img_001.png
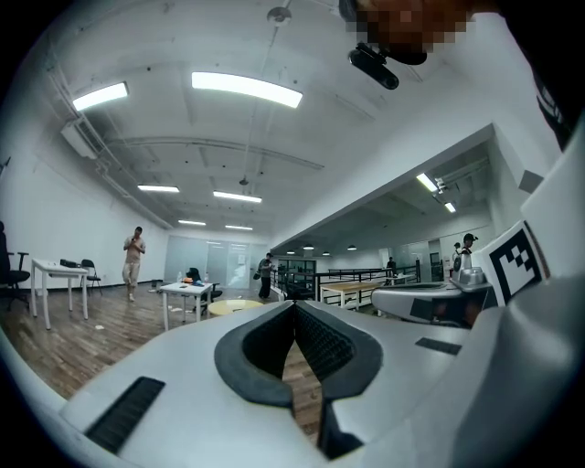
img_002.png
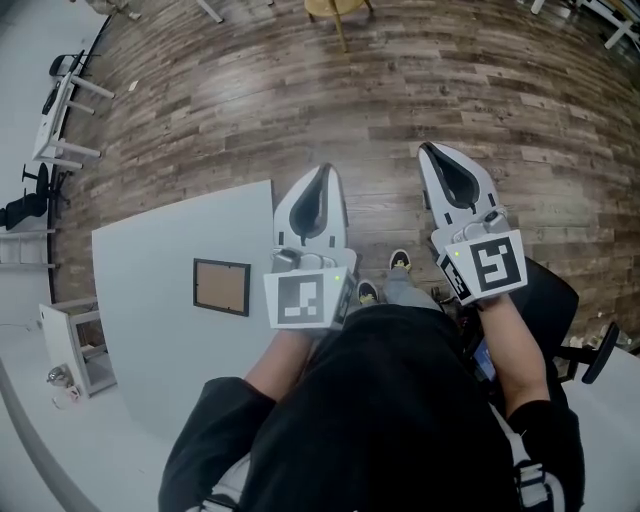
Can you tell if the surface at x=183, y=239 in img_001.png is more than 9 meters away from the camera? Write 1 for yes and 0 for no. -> 0
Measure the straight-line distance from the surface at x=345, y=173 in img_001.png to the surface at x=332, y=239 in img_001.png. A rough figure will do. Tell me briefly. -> It's about 4.8 meters.
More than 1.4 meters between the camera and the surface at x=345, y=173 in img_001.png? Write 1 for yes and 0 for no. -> 1
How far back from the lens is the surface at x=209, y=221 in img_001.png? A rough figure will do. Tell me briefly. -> Close to 6.0 meters.
